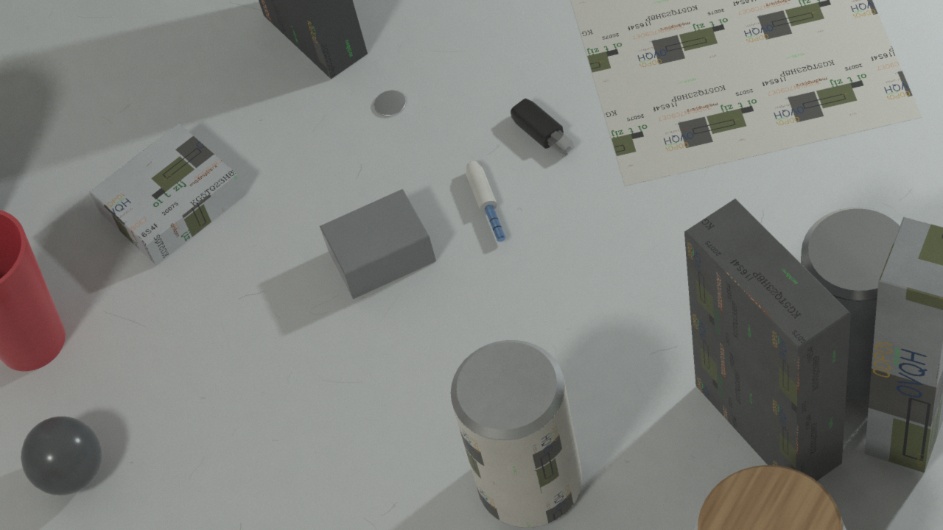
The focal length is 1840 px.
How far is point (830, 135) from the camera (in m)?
1.270
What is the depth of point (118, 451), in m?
1.207
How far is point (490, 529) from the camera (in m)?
1.138
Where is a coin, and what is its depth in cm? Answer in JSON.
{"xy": [390, 103], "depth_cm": 133.9}
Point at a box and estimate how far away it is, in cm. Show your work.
Position in the image: (167, 193)
Endpoints: (120, 230), (215, 155)
Apparent span = √((215 − 120)² + (230 − 155)²) = 121 px
Real span ≈ 8.5 cm
Distance = focal length × real span ÷ apparent span = 1840 × 8.5 ÷ 121 = 129.3 cm
